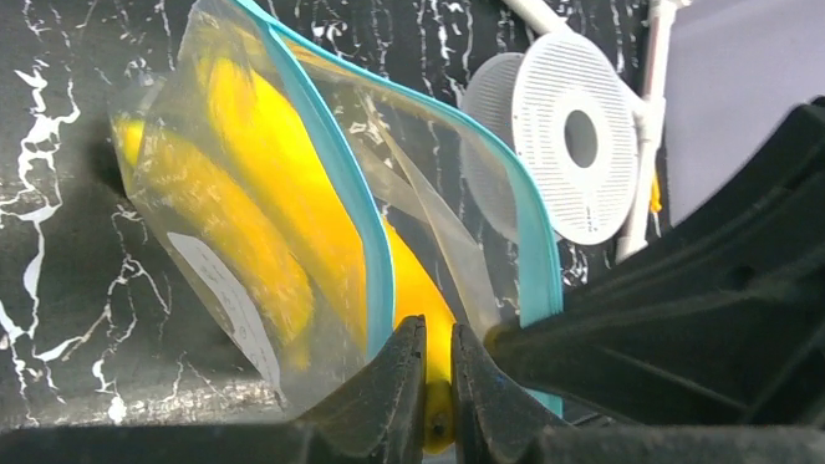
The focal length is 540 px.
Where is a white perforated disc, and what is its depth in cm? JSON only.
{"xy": [570, 106], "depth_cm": 49.5}
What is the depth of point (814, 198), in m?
0.131
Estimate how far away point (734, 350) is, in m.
0.156
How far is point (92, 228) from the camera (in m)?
0.300
